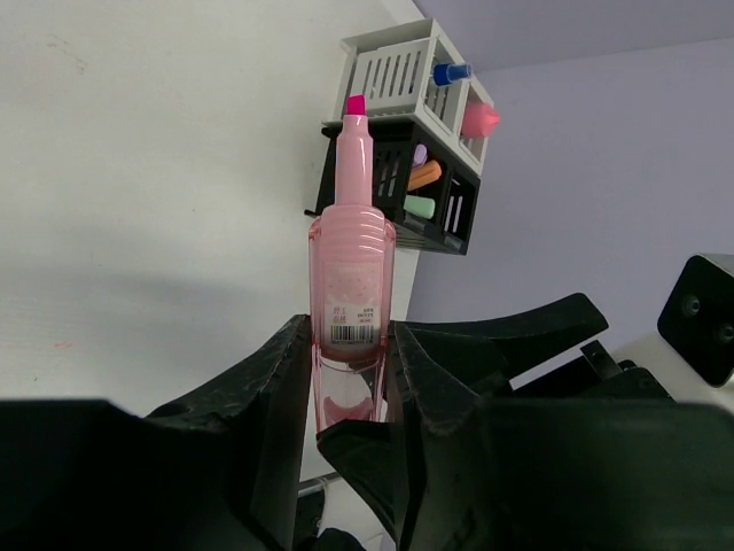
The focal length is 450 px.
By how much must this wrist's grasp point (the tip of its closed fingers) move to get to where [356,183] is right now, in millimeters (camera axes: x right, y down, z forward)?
(3, -45, -16)

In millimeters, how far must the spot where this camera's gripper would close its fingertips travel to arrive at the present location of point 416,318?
675

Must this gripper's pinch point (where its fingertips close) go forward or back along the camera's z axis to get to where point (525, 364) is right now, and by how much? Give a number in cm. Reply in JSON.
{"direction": "forward", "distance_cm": 5.5}

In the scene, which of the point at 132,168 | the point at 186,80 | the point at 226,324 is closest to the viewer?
the point at 132,168

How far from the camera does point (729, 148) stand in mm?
583

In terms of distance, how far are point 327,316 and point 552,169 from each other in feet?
2.220

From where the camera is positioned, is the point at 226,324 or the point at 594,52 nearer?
the point at 226,324

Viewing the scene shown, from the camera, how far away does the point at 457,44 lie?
745mm

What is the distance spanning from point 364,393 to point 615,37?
2.396 ft

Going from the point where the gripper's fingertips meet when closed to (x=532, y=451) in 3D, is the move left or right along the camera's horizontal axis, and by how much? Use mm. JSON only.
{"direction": "right", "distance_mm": 18}

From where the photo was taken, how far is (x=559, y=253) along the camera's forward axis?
68.8cm

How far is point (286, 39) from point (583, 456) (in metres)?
0.531

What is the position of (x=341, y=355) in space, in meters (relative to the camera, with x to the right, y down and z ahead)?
(-0.008, 0.024, 0.143)

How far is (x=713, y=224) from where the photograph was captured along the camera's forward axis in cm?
58.0

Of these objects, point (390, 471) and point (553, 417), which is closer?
point (553, 417)

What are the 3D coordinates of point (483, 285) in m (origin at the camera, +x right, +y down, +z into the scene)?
(0.194, 0.009, 0.750)

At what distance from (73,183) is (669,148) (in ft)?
2.343

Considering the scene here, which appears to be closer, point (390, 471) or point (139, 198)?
point (390, 471)

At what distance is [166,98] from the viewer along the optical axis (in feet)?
1.258

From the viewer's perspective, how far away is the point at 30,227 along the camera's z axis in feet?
1.042

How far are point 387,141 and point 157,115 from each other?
0.769 ft

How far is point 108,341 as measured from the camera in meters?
0.373

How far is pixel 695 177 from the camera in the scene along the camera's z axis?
600 mm

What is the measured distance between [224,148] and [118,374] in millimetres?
228

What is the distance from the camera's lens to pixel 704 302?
0.590 feet

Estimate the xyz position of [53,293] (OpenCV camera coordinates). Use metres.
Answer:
(-0.236, 0.010, 0.335)

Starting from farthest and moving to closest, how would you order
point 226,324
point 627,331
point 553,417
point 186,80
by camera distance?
point 627,331, point 226,324, point 186,80, point 553,417
